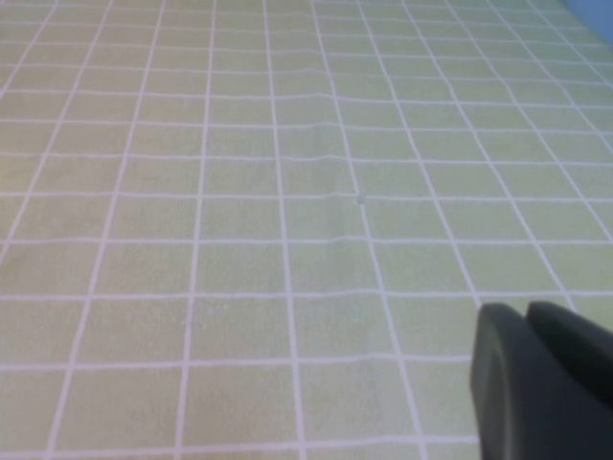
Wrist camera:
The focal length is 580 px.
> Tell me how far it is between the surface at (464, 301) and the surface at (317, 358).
Roughly 10.1cm.
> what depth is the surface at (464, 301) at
Roughly 34.6cm.
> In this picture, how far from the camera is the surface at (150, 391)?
Roughly 28.1cm.
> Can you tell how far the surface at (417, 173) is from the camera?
Roughly 45.1cm.
